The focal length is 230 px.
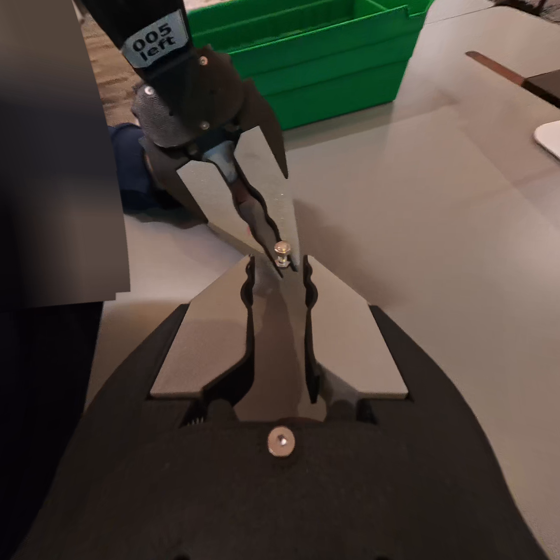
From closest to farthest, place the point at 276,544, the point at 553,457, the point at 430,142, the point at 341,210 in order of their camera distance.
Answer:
the point at 276,544, the point at 553,457, the point at 341,210, the point at 430,142

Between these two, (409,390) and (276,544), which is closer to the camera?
(276,544)

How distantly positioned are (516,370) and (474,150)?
0.257 meters

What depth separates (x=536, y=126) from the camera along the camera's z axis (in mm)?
290

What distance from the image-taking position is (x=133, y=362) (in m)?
0.070

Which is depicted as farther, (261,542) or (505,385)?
(505,385)

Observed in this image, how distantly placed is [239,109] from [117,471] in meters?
0.187

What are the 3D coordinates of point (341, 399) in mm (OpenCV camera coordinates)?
(18, 34, 67)

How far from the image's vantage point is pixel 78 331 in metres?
0.272

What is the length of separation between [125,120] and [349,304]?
110.63 inches

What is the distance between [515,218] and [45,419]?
0.495 m

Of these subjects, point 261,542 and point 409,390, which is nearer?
point 261,542

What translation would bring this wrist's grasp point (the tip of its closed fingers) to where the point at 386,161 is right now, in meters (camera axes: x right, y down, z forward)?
(0.133, -0.133, 0.140)

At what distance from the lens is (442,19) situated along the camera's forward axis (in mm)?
481

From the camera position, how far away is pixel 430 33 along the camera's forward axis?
45.6 cm

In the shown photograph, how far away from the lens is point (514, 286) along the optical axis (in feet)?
0.646

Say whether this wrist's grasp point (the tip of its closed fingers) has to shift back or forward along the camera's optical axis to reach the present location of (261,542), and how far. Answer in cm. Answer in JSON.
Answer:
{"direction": "back", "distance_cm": 11.5}

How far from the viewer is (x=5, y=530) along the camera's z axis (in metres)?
0.202

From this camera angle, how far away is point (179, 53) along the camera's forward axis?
15.3 cm

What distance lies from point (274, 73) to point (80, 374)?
41.2 centimetres

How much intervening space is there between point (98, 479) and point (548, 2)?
13.847 feet

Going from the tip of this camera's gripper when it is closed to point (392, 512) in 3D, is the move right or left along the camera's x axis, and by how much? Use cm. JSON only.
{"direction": "right", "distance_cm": 2.0}

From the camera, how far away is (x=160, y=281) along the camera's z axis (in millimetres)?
246

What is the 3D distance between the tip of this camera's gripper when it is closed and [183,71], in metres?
0.138

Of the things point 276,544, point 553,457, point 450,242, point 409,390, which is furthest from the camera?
point 450,242

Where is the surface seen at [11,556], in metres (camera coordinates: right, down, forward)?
(-0.243, 0.251, 0.213)

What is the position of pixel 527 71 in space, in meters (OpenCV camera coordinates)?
(0.370, -0.313, 0.352)
